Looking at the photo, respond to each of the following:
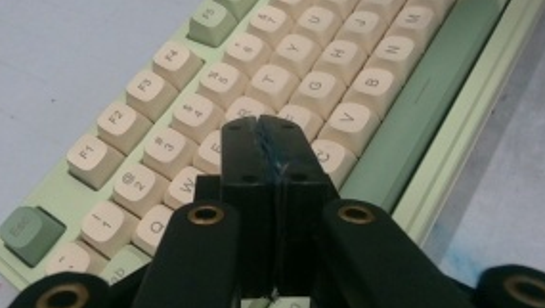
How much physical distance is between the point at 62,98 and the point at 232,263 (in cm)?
22.5

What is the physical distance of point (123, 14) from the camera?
0.280m

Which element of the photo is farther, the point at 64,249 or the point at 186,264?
the point at 64,249

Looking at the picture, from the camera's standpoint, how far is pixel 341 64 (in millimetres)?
173

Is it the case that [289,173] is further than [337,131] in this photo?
No

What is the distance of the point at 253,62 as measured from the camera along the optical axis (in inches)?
7.10

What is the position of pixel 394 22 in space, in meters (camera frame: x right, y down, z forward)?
(0.051, -0.055, 0.184)

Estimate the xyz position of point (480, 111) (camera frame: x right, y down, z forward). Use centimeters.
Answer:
(7.6, -1.5, 16.1)

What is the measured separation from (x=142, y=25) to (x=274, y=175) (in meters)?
0.221

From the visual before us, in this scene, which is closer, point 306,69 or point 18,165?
point 306,69

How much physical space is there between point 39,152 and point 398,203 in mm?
191

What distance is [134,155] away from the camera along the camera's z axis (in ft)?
0.548

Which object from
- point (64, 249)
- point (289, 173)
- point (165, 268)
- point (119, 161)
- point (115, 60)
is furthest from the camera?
point (115, 60)

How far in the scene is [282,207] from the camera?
0.082m

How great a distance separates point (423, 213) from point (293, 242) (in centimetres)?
7.6

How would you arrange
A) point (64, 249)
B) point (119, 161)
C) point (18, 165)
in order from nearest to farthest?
point (64, 249) → point (119, 161) → point (18, 165)

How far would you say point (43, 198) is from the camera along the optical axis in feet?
0.537

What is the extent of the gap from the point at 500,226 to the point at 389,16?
0.317 ft

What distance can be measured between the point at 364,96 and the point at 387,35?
0.037 metres

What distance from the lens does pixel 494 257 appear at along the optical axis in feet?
0.490

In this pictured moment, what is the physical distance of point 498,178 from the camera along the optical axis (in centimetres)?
16.6

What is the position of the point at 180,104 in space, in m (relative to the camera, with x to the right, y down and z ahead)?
(-0.038, -0.020, 0.170)

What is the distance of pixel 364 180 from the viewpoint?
0.144m
